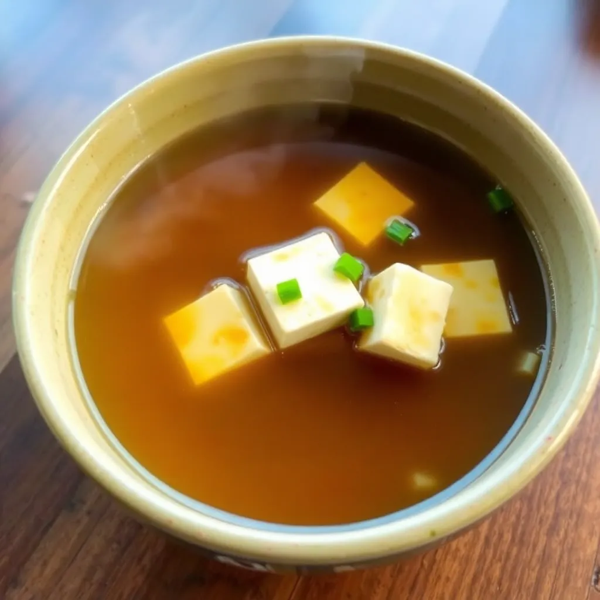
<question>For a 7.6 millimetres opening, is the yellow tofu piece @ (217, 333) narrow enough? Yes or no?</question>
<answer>no</answer>
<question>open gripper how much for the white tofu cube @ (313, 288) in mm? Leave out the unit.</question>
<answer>21</answer>
